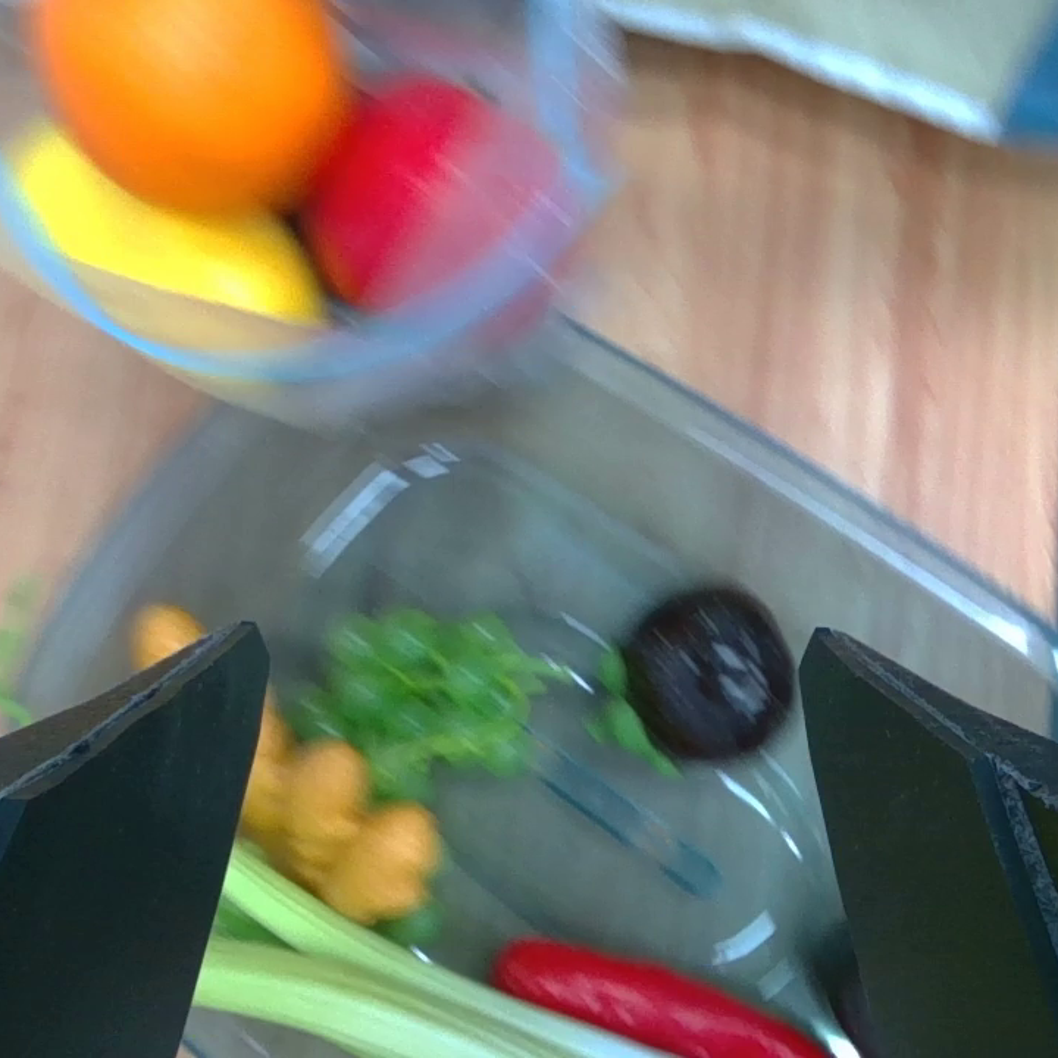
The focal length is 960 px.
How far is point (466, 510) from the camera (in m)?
0.39
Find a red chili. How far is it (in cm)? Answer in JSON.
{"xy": [625, 997], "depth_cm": 30.8}
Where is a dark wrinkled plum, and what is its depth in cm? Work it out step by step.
Pixel: (704, 651)
Edges: (665, 602), (756, 746)
Size in pixels = √((756 - 665)² + (746 - 602)²) = 170 px
True size ≈ 5.7 cm
Depth = focal length · true size / size in pixels = 960 · 5.7 / 170 = 32.2 cm
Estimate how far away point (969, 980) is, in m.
0.09
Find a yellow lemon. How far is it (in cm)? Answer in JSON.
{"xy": [227, 259], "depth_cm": 26.6}
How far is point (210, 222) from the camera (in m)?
0.26
